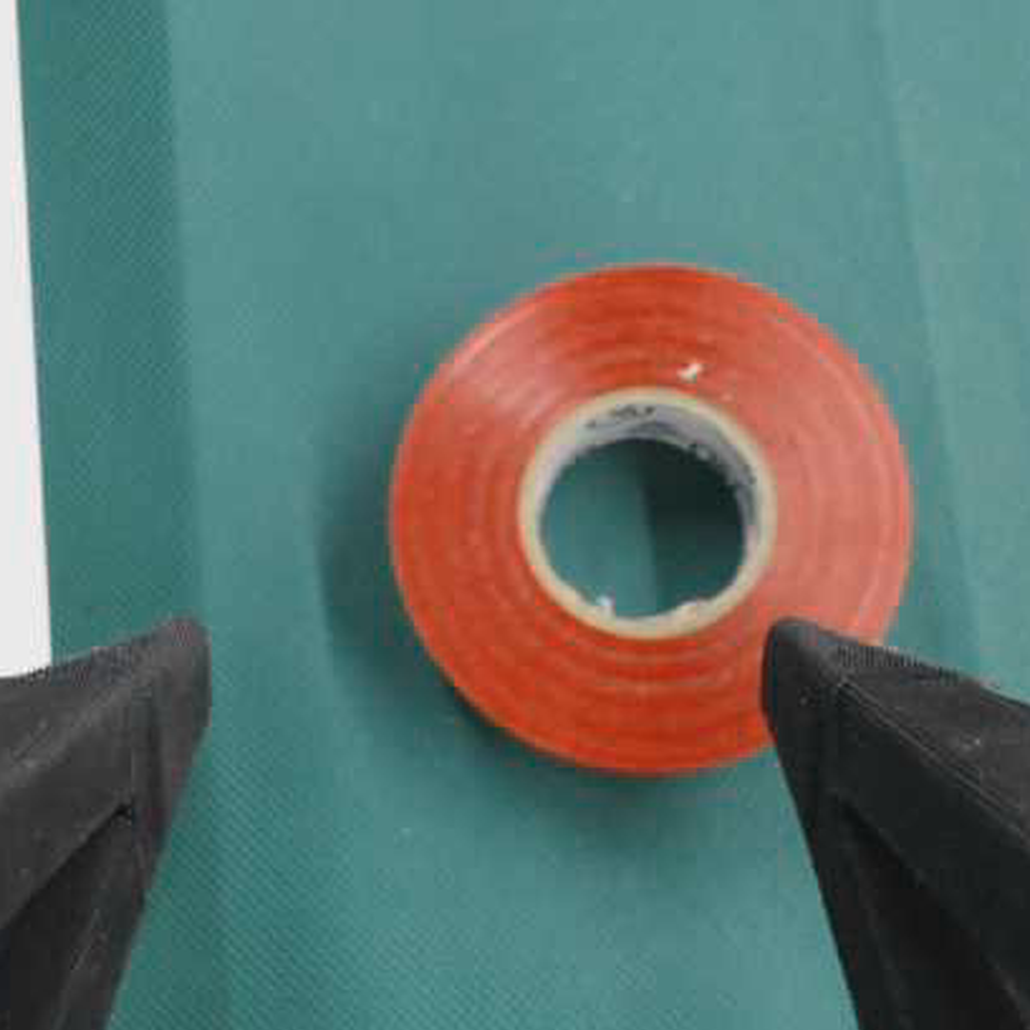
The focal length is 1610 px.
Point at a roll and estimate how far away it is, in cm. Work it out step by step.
Pixel: (675, 354)
Opposite edges: (458, 689), (832, 338)
Apparent size = √((832 − 458)² + (689 − 338)²) = 513 px
True size ≈ 7.3 cm
Depth = focal length × true size / apparent size = 1610 × 7.3 / 513 = 22.9 cm
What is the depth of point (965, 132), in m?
0.254
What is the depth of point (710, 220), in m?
0.254
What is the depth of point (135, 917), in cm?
14.7
